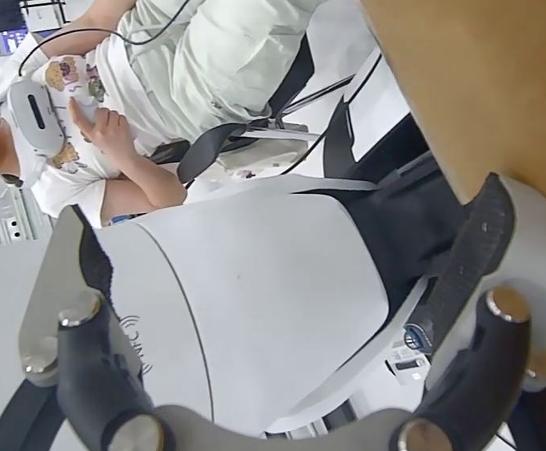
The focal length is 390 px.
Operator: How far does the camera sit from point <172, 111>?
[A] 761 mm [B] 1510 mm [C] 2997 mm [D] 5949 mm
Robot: [A] 761 mm
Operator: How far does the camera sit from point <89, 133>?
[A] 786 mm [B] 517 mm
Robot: [A] 786 mm
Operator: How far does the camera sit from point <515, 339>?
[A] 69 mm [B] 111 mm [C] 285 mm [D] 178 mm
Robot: [A] 69 mm
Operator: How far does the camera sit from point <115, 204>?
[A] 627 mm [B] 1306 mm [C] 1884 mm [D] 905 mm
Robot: [D] 905 mm
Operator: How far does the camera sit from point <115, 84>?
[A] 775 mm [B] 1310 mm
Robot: [A] 775 mm
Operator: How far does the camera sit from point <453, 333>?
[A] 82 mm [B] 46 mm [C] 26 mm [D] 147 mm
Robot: [A] 82 mm
